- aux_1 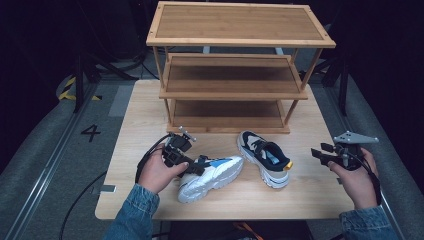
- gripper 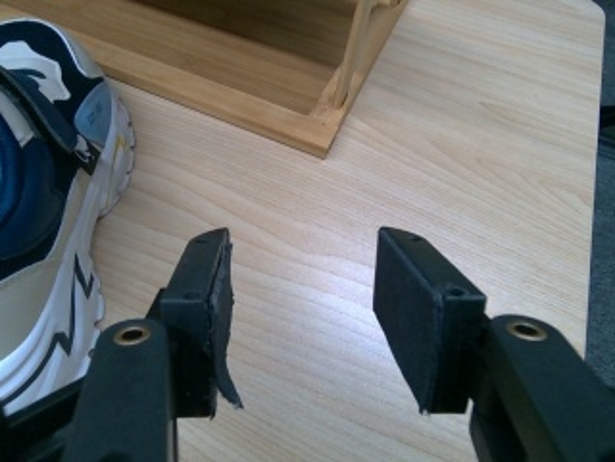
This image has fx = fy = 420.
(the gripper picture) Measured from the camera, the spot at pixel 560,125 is 305 mm away.
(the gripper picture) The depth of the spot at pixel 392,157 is 269 mm.
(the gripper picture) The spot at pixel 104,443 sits 47 mm from the camera.
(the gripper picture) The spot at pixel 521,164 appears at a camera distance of 281 mm.
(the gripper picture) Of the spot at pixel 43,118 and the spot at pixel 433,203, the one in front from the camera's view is the spot at pixel 43,118.
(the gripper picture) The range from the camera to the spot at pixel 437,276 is 81 mm.
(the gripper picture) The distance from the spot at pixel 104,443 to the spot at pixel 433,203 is 233 mm.
